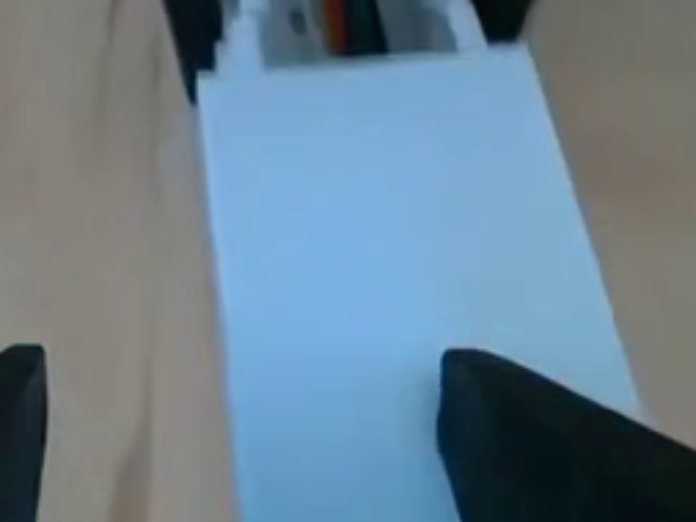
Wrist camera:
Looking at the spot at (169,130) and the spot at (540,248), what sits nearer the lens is the spot at (540,248).
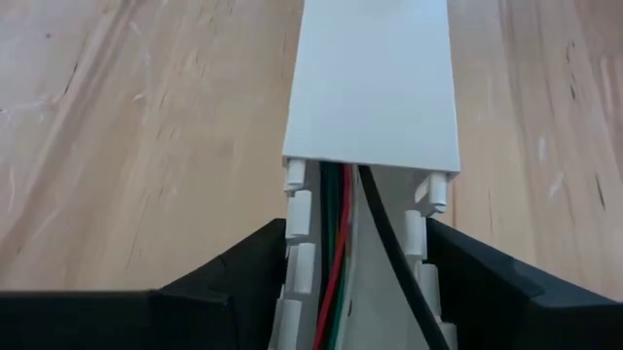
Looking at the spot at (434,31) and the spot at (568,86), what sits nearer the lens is the spot at (434,31).
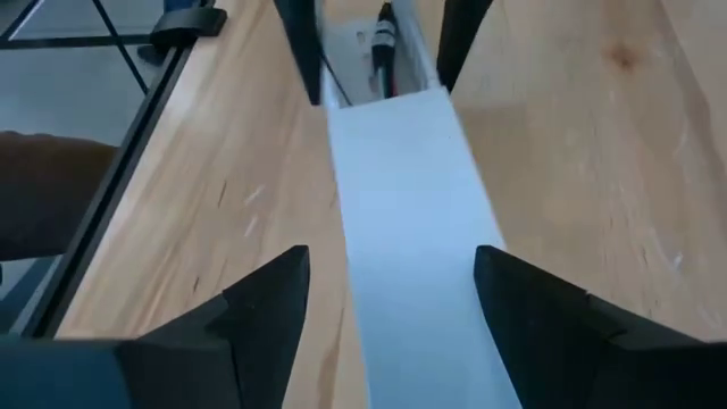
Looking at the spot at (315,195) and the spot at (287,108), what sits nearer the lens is the spot at (315,195).
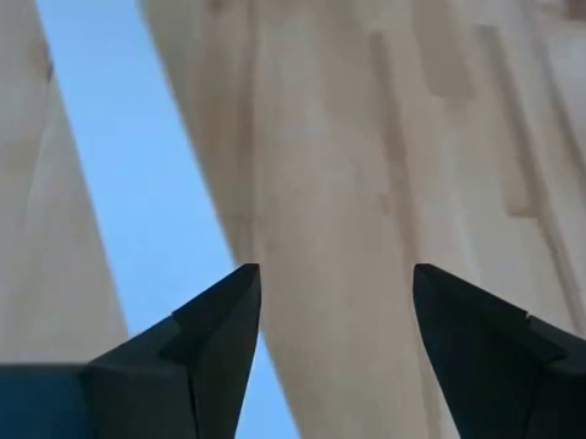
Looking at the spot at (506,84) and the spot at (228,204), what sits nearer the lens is the spot at (228,204).
